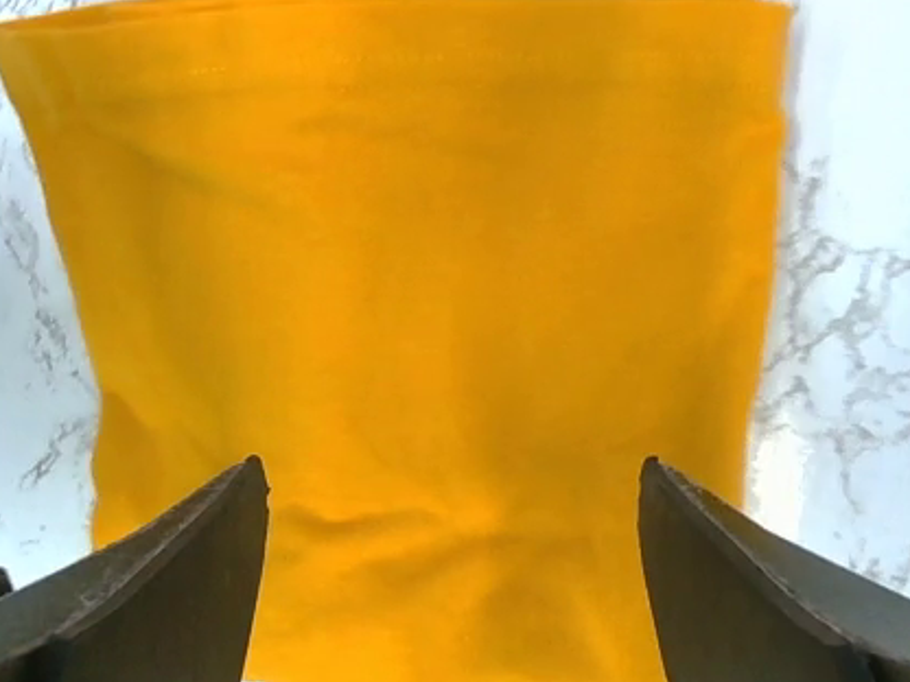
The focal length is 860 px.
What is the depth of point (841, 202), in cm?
22.4
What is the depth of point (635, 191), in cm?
20.9
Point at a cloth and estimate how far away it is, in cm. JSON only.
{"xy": [410, 191], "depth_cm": 20.8}
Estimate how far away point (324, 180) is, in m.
0.208
